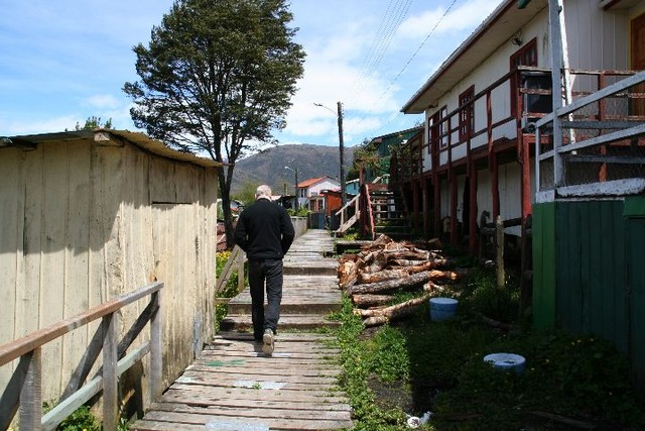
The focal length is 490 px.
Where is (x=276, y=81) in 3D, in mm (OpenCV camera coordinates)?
(-2383, -6965, 25656)

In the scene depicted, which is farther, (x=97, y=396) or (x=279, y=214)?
(x=279, y=214)

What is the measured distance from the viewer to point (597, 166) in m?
6.66

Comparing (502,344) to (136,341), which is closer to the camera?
(136,341)

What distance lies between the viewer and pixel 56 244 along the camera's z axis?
13.7 ft

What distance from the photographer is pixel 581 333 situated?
16.9 ft

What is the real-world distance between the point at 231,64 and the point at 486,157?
707 inches

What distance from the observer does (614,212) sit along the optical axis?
15.4 feet

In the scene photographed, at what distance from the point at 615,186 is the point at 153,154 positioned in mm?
4435

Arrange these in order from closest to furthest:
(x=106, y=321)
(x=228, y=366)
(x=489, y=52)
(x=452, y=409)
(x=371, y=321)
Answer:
1. (x=106, y=321)
2. (x=452, y=409)
3. (x=228, y=366)
4. (x=371, y=321)
5. (x=489, y=52)

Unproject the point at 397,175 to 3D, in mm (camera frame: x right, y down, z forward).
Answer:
(2963, -1591, 19484)

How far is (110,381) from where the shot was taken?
3686 mm

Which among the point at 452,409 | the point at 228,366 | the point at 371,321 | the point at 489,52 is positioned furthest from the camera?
the point at 489,52

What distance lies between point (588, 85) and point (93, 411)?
31.2 ft

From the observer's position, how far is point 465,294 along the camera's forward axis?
8.14 m

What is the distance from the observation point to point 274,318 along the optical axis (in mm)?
6211

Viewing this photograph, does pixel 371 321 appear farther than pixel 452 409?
Yes

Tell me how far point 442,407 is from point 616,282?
2008mm

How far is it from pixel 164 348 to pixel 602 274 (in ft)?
14.4

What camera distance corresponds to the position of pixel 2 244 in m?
4.24

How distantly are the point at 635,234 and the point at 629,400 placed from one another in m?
1.39

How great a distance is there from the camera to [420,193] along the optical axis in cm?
1727

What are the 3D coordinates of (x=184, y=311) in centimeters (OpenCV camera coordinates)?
(-157, 109, 562)
